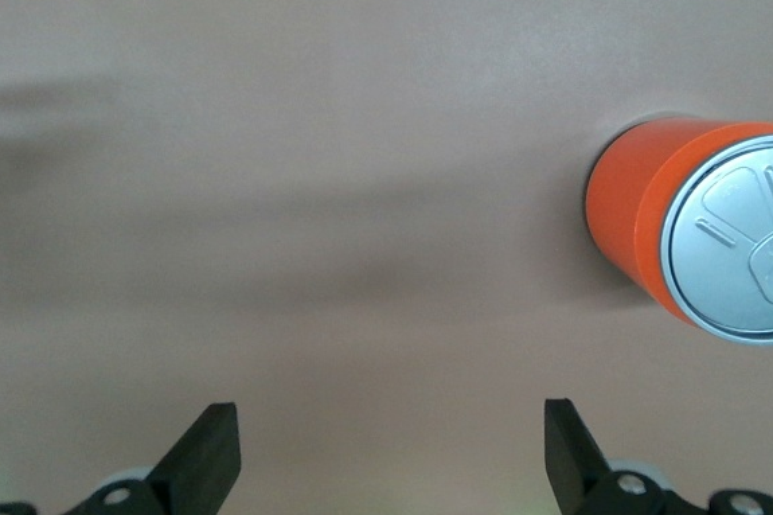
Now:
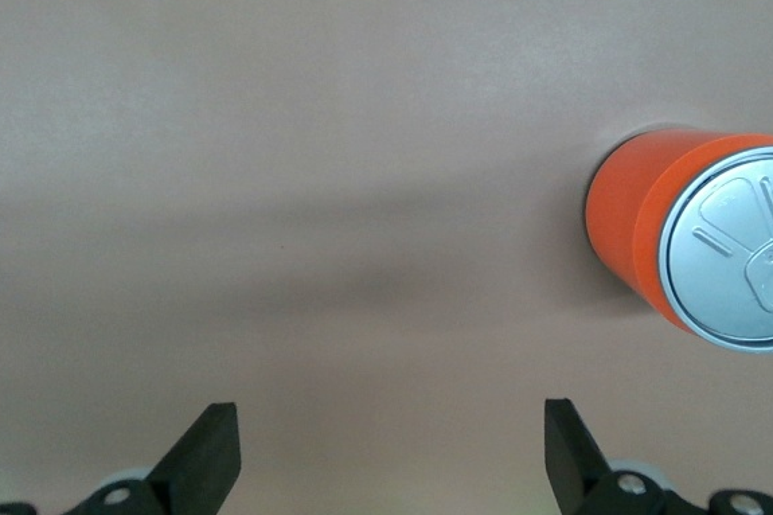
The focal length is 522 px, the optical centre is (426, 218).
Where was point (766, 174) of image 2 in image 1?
[771, 163]
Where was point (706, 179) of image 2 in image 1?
[709, 169]
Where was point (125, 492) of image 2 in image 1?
on the gripper
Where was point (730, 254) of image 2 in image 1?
[734, 245]
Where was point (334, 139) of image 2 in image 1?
[329, 130]
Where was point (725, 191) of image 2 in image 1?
[728, 181]
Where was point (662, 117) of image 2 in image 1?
[663, 106]
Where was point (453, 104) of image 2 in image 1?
[451, 94]
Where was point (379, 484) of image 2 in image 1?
[379, 478]
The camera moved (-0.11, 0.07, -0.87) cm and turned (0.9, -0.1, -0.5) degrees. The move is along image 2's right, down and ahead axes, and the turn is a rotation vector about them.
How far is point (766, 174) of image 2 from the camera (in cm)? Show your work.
Match in image 1: (771, 163)
Lens distortion: small
With the camera's turn undone = (771, 163) rotated by (-0.9, 0.1, 0.5) degrees = (772, 174)
Parallax in x = 772 - 766 = 6 px, too small to triangulate
Estimated depth ≈ 38.8 cm
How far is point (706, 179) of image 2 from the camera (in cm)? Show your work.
Match in image 1: (709, 169)
Lens distortion: small
With the camera's turn undone = (709, 169) rotated by (-0.9, 0.1, 0.5) degrees = (710, 180)
Parallax in x = 710 - 706 = 4 px, too small to triangulate
Estimated depth ≈ 39.3 cm
